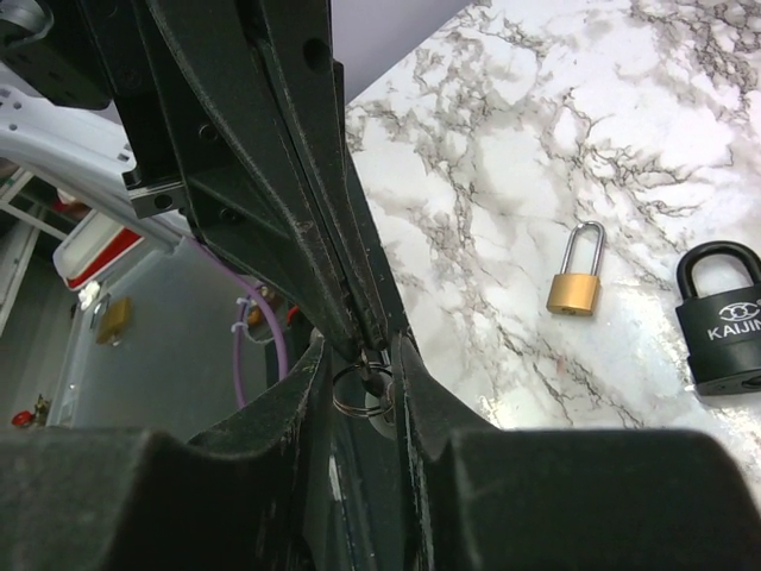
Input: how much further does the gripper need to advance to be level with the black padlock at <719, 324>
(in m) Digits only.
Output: 0.058
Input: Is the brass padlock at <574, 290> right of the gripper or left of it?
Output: right
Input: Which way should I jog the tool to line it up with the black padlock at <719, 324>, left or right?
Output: right
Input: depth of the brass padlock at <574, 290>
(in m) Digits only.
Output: 0.308
